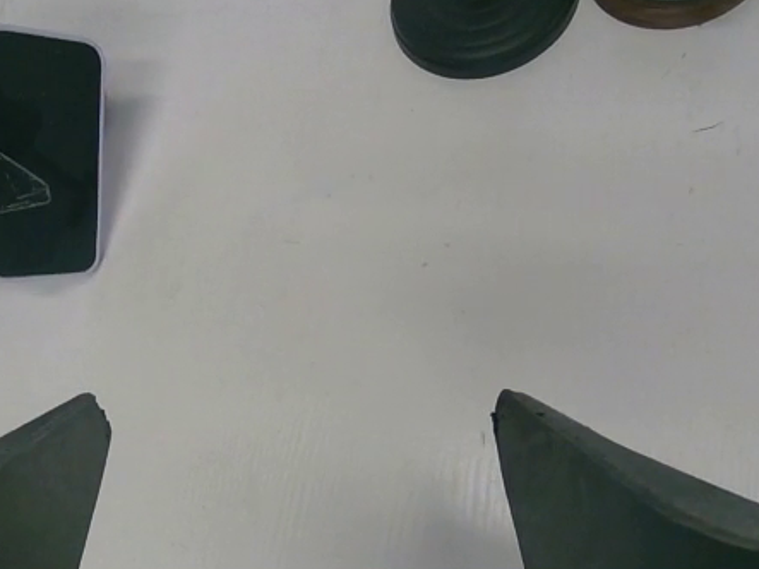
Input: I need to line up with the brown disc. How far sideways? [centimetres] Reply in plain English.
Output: 19.1 cm to the right, roughly.
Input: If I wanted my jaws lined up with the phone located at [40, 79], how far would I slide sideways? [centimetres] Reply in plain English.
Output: 17.0 cm to the left, more or less.
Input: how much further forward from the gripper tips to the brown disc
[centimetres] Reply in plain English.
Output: 28.8 cm along the approach axis.
